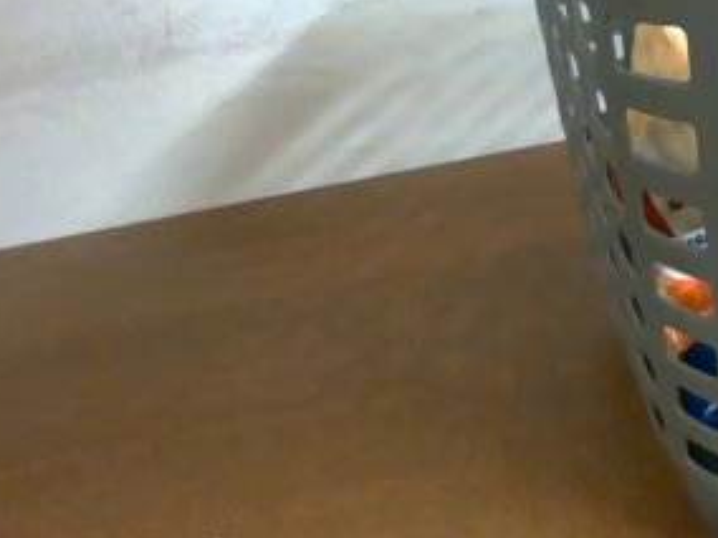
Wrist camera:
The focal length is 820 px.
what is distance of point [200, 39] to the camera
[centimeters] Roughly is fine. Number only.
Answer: 59
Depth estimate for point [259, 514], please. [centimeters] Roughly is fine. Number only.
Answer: 35
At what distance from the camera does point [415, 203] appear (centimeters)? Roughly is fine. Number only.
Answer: 58
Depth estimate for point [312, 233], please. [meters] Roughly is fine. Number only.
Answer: 0.57
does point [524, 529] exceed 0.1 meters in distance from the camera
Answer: yes
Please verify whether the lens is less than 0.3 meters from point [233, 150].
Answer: no
